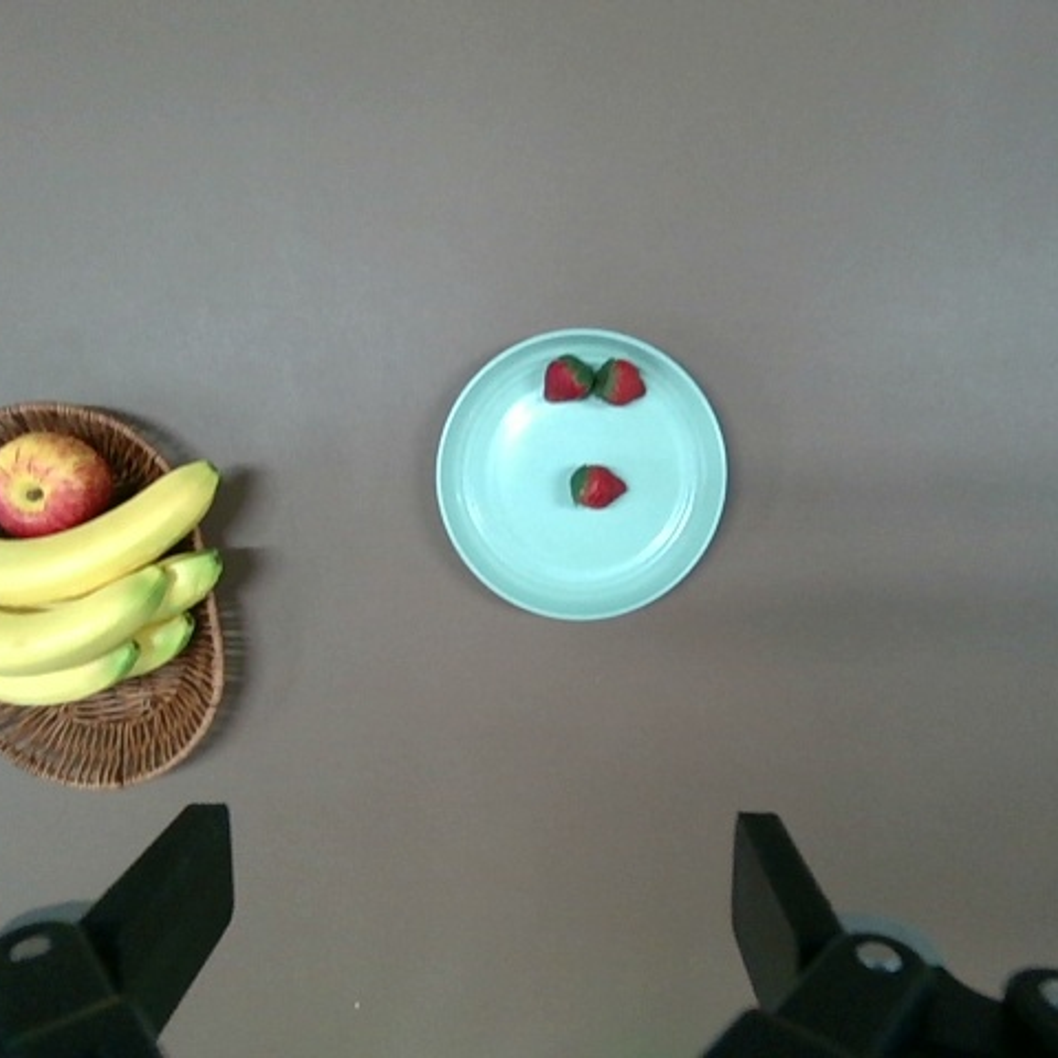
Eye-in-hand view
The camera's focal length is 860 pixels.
Relative to the plate seen at (563,560), the strawberry seen at (598,486) is, in the camera's directions, 23 mm to the right, 52 mm up and 34 mm back.
Which way the plate seen at (563,560) moves to reach the brown wicker basket seen at (122,737), left or right in the image: left.
In this shot, the vertical image direction of the strawberry seen at (598,486) with respect to the brown wicker basket seen at (122,737) is up.
